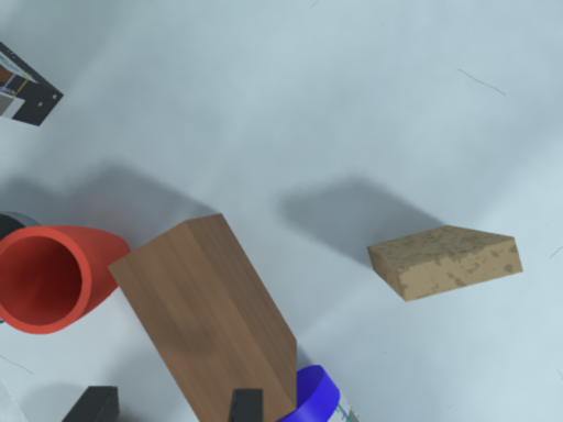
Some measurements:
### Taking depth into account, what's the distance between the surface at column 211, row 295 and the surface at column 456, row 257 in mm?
102

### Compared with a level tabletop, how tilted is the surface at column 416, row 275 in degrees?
0

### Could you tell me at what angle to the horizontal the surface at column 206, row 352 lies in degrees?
0

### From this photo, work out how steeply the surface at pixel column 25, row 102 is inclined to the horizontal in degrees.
90

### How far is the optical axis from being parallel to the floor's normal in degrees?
3

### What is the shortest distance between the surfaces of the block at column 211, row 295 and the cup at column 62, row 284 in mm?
15

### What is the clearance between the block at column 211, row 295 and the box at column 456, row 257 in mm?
61

